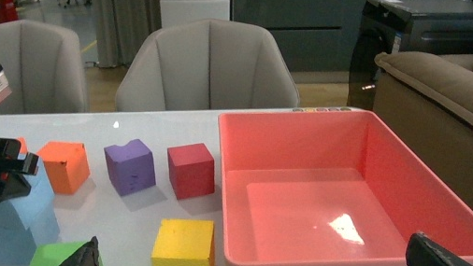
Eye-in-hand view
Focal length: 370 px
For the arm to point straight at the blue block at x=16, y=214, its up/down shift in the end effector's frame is 0.19m down.
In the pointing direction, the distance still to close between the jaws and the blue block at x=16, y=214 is 0.25m.
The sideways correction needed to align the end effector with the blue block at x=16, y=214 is 0.22m to the left.
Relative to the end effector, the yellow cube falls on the left.
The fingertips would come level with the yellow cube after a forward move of 0.20m.
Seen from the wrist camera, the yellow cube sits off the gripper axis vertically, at 0.20m down.
